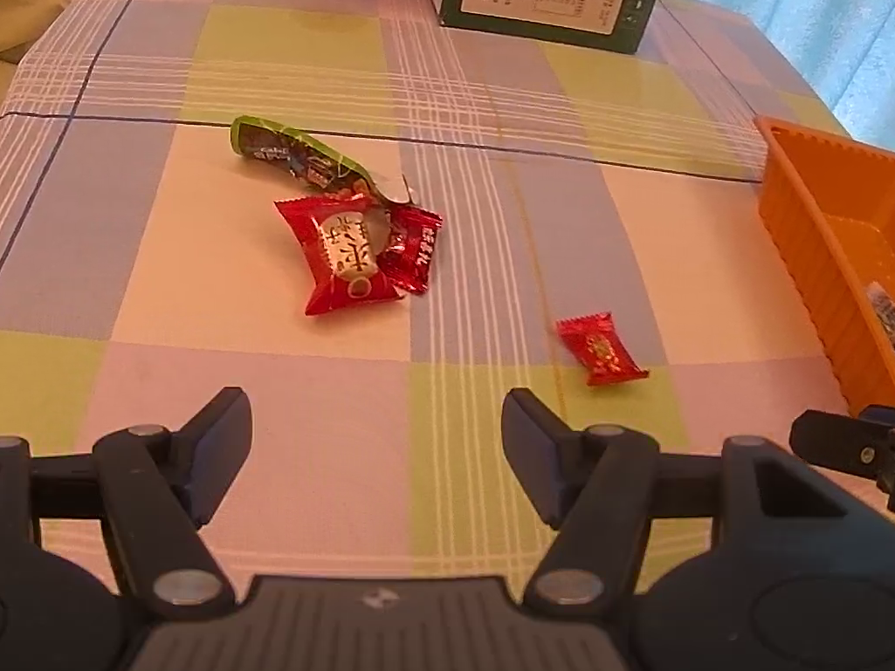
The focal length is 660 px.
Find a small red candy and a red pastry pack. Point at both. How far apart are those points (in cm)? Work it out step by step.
Small red candy: at (593, 338), depth: about 32.7 cm
Red pastry pack: at (331, 224), depth: about 32.5 cm
Gap across the image: about 14.8 cm
Depth gap = 32.7 - 32.5 = 0.2 cm
Total distance = sqrt(gap across the image^2 + depth gap^2) = sqrt(14.8^2 + 0.2^2) = 14.8 cm
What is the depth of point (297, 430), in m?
0.282
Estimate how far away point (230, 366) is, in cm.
30.0
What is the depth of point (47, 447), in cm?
25.3
